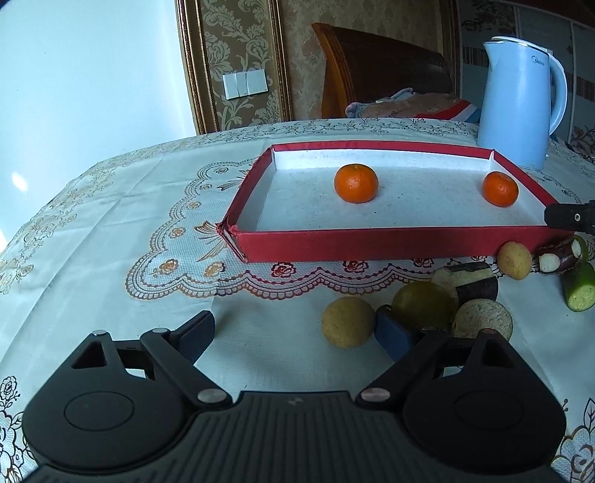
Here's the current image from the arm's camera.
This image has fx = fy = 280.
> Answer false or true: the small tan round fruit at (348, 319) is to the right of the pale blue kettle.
false
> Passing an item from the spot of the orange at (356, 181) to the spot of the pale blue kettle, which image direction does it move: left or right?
right
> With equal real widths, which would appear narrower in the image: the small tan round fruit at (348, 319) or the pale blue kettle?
the pale blue kettle
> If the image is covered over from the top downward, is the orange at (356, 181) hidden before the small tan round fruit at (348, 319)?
yes
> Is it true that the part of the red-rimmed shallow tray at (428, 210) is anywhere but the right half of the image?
no
